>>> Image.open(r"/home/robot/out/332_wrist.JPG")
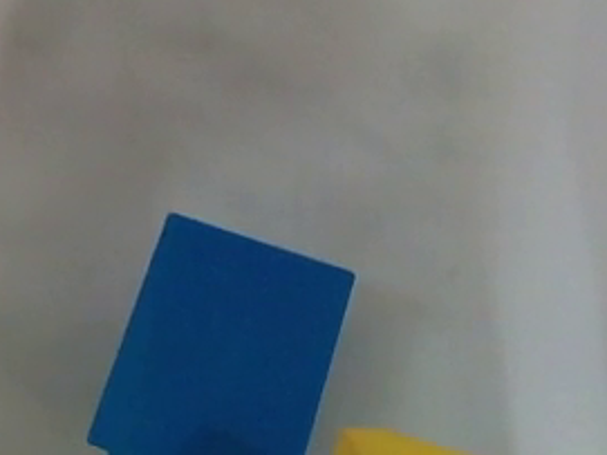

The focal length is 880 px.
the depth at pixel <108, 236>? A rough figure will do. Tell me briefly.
Somewhere near 7 inches.
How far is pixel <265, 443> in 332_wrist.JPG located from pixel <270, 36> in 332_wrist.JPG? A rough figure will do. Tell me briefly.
Straight line: 4 inches.
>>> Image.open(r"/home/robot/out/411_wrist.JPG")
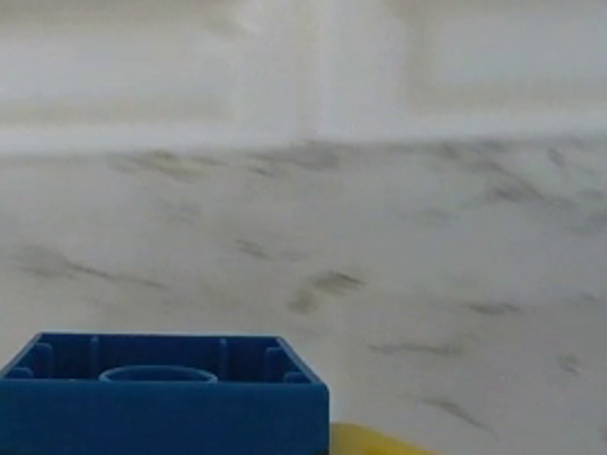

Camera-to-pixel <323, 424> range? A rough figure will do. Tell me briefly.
It's roughly 3 inches from the lens.
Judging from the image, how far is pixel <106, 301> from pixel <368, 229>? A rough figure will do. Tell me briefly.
They're about 2 inches apart.
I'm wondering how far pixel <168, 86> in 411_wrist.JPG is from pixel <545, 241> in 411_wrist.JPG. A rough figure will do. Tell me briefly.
Around 3 inches.
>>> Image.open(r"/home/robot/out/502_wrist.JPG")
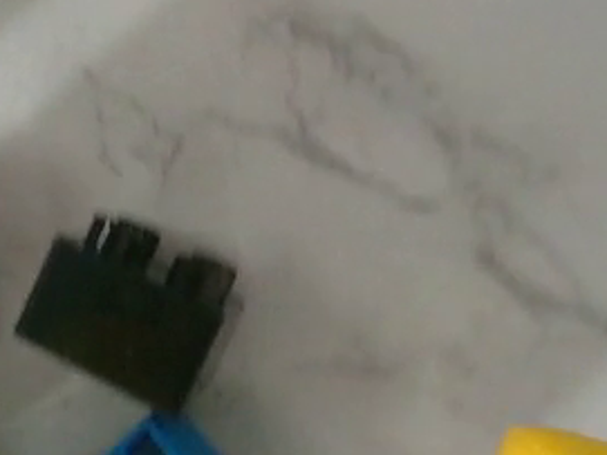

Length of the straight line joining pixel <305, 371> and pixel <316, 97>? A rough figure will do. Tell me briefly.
Looks like 2 inches.
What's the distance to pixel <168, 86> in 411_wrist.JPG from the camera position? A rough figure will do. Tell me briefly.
Roughly 5 inches.
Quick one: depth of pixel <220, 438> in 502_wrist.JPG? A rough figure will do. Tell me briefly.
7 inches or so.
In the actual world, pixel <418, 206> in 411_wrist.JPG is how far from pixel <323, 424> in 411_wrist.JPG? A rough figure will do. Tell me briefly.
roughly 4 inches
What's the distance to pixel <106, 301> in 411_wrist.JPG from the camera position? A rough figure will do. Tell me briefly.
Close to 7 inches.
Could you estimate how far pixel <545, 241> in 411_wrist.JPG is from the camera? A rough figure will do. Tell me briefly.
Around 7 inches.
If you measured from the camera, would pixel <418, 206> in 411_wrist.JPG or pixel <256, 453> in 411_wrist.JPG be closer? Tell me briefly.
Pixel <256, 453> in 411_wrist.JPG is the nearer one.
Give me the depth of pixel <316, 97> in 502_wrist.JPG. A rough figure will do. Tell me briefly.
Roughly 7 inches from the viewpoint.
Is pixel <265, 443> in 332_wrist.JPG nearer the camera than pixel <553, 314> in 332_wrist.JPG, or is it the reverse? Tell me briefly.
Should be pixel <265, 443> in 332_wrist.JPG.
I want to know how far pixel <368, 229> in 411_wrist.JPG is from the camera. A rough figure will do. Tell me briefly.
7 inches from the camera.
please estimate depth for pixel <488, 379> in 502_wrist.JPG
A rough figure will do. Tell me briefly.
Depth: 7 inches.
